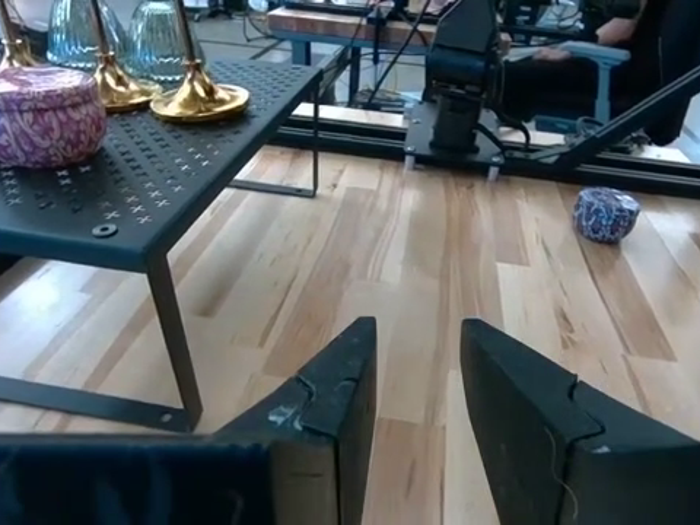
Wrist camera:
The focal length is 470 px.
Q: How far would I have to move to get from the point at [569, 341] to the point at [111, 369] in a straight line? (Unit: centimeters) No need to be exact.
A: 33 cm
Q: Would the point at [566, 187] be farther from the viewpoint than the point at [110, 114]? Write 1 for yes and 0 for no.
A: 1
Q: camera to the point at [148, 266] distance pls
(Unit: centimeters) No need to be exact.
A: 21 cm
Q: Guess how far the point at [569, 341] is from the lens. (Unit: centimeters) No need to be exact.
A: 36 cm
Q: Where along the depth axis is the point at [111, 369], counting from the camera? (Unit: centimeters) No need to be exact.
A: 32 cm
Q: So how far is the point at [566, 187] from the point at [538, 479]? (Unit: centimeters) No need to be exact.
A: 58 cm
